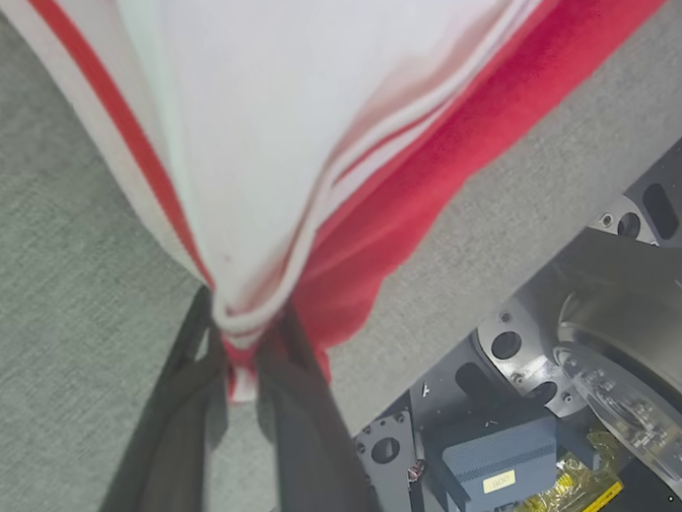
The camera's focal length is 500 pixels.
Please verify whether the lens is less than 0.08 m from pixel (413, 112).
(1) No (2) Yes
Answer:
(1)
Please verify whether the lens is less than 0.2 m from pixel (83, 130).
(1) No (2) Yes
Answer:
(2)
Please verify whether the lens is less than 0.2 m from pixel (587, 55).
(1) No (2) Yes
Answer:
(2)
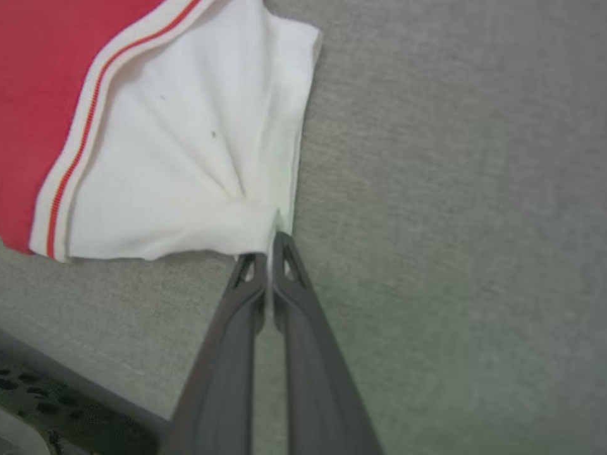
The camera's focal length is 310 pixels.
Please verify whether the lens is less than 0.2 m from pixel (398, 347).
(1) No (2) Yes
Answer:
(2)
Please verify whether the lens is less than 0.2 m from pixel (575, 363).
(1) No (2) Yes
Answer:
(2)
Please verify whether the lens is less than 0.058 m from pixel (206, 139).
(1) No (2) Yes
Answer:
(1)
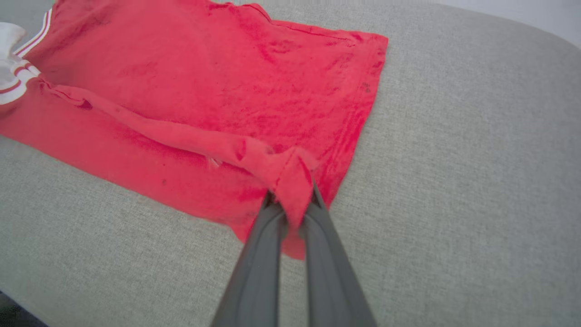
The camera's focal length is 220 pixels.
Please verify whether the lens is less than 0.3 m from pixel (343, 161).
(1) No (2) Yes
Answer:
(2)
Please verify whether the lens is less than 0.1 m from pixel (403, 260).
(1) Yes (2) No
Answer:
(2)
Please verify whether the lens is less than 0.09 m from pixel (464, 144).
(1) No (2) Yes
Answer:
(1)
